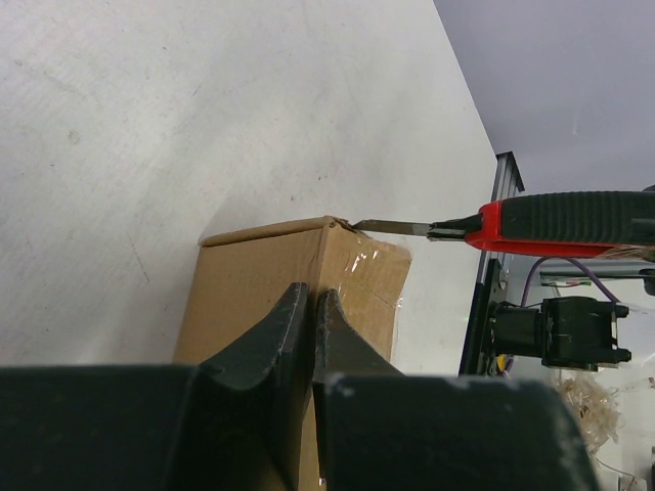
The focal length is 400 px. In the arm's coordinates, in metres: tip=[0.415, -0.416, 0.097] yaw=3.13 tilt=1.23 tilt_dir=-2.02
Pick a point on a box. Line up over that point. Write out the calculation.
Box: at (247, 268)
Going straight down, the gripper lands at: (247, 297)
Offset right in the image ≈ -0.001 m
Offset up in the image ≈ 0.013 m
Image right, in the arm's axes = (cos(yaw), sin(yaw)) = (cos(3.13), sin(3.13)) = (-1.000, 0.012)
Image up, in the arm's axes = (-sin(yaw), cos(yaw)) = (-0.012, -1.000)
Move = offset right × image right + offset up × image up = -0.001 × (-1.000, 0.012) + 0.013 × (-0.012, -1.000) = (0.001, -0.013) m
New position = tip + move = (0.415, -0.416) + (0.001, -0.013) = (0.416, -0.429) m
Length of the move = √(0.001² + (-0.013)²) = 0.013 m
Lined up before the move (within 0.02 m)? 0.013 < 0.02, so yes
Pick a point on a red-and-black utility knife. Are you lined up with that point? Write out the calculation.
Red-and-black utility knife: at (595, 224)
Going straight down, the gripper lands at: (247, 297)
Offset right in the image ≈ 0.027 m
Offset up in the image ≈ 0.020 m
Image right, in the arm's axes = (cos(yaw), sin(yaw)) = (cos(3.13), sin(3.13)) = (-1.000, 0.012)
Image up, in the arm's axes = (-sin(yaw), cos(yaw)) = (-0.012, -1.000)
Move = offset right × image right + offset up × image up = 0.027 × (-1.000, 0.012) + 0.020 × (-0.012, -1.000) = (-0.027, -0.020) m
New position = tip + move = (0.415, -0.416) + (-0.027, -0.020) = (0.388, -0.436) m
Length of the move = √((-0.027)² + (-0.020)²) = 0.034 m
Lined up (within 0.02 m)? 0.034 ≥ 0.02, so no
